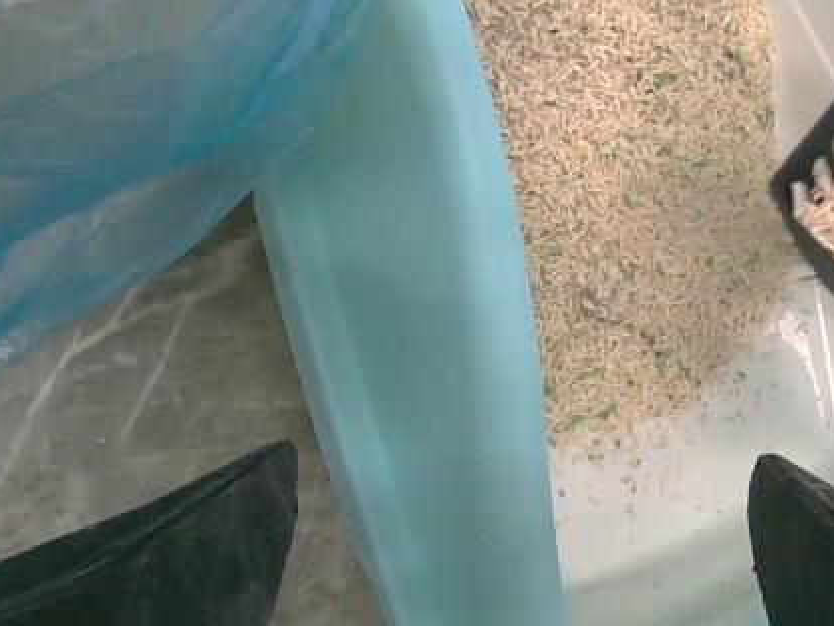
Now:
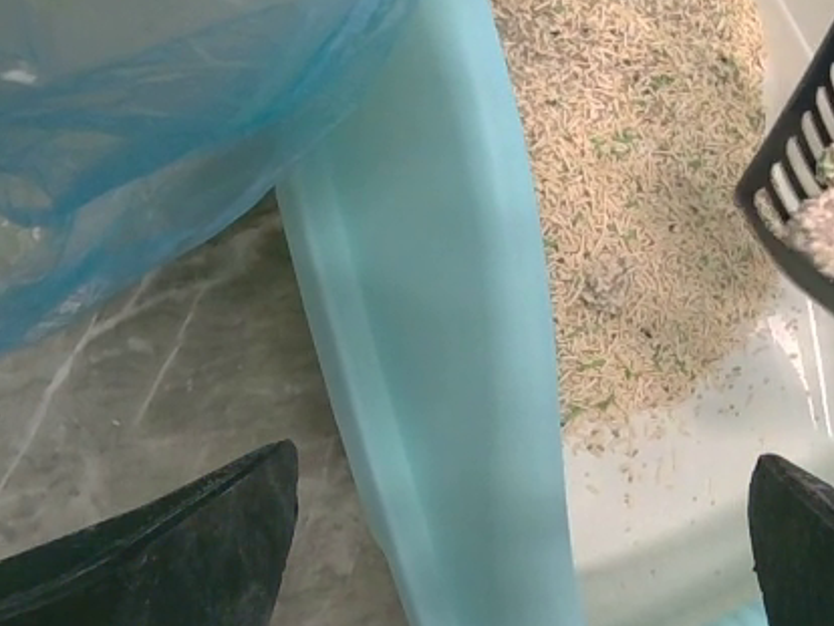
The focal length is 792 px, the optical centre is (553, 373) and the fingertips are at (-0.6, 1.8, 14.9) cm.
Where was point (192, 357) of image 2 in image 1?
[179, 371]
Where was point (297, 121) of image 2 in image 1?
[248, 146]
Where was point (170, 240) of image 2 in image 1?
[117, 273]
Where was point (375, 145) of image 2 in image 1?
[350, 156]
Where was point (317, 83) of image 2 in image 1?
[265, 108]
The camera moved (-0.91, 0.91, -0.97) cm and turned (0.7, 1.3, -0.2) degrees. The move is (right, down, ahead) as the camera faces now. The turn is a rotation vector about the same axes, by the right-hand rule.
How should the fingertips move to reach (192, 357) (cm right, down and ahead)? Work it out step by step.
Match in image 1: (179, 371)
Lens distortion: small
Without the rotation = (179, 371) rotated by (-0.7, -1.3, 0.2) degrees = (157, 379)
Parallax in x = 157 - 192 = -35 px
Pixels from centre = 157 - 553 = -396 px
Depth = (focal length · move right - pixels from centre · move ahead) / parallax = (792 · (-0.91) - (-396) · (-0.97)) / (-35) = (-720.72 - 384.12) / (-35) = -1104.84 / (-35) = 31.6 cm
Right of the camera = (x - centre x) · depth / focal length = (192 - 553) · 31.6 / 792 = -14.4 cm
Down from the camera = (y - centre y) · depth / focal length = (357 - 373) · 31.6 / 792 = -0.6 cm
From the fingertips = (right, down, depth) - fingertips = (-14.4, -0.6, 31.6) - (-0.6, 1.8, 14.9) = (-13.8, -2.4, 16.7) cm
Between the fingers? no
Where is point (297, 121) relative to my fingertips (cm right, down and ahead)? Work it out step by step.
Match in image 1: (248, 146)
Lens distortion: small
Without the rotation = (248, 146) rotated by (-0.7, -1.3, 0.2) degrees = (229, 153)
Parallax in x = 229 - 297 = -68 px
Pixels from centre = 229 - 553 = -324 px
Depth = (focal length · move right - pixels from centre · move ahead) / parallax = (792 · (-0.91) - (-324) · (-0.97)) / (-68) = (-720.72 - 314.28) / (-68) = -1035 / (-68) = 15.2 cm
Right of the camera = (x - centre x) · depth / focal length = (297 - 553) · 15.2 / 792 = -4.9 cm
Down from the camera = (y - centre y) · depth / focal length = (121 - 373) · 15.2 / 792 = -4.8 cm
From the fingertips = (right, down, depth) - fingertips = (-4.9, -4.8, 15.2) - (-0.6, 1.8, 14.9) = (-4.3, -6.6, 0.3) cm
Between the fingers? no
